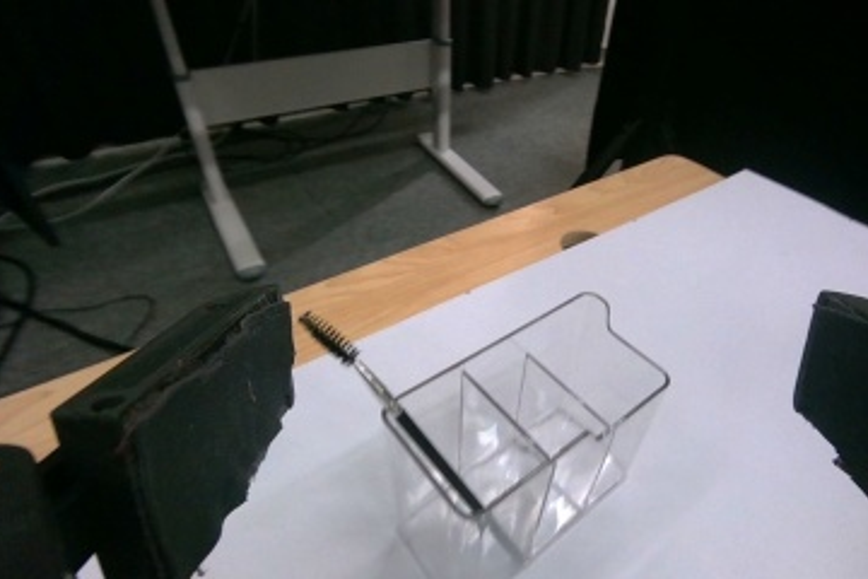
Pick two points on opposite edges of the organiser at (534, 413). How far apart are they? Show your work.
Actual size ≈ 14.7 cm
Edge pixels: (401, 531), (627, 342)
Size in pixels = √((627 - 401)² + (531 - 342)²) = 295 px
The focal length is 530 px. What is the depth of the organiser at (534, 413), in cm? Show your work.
Depth = focal length · actual size / size in pixels = 530 · 14.7 / 295 = 26.4 cm
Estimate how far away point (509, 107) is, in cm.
228.2
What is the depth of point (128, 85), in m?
1.727
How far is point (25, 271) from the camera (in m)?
1.333
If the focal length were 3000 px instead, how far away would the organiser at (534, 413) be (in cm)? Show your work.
Depth = focal length · actual size / size in pixels = 3000 · 14.7 / 295 = 149.5 cm
